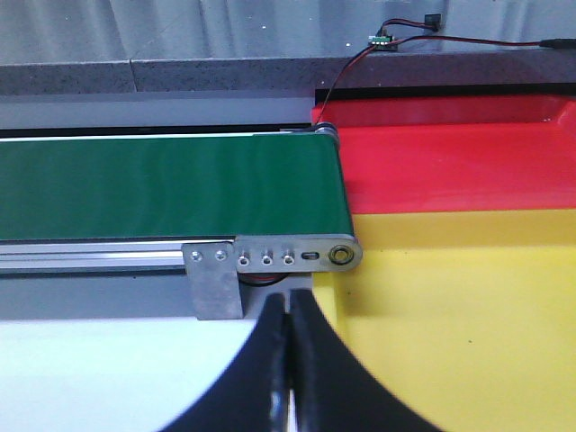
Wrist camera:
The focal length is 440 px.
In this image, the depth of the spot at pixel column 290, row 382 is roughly 9.3 cm.
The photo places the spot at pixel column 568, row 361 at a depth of 27.4 cm.
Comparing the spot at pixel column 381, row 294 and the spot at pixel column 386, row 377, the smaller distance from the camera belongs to the spot at pixel column 386, row 377.
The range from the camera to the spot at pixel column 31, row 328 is 31.7 cm.
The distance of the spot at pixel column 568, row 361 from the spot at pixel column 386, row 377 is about 11.3 cm.
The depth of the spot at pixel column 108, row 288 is 34.7 cm.
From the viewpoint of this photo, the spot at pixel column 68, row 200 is 32.3 cm away.
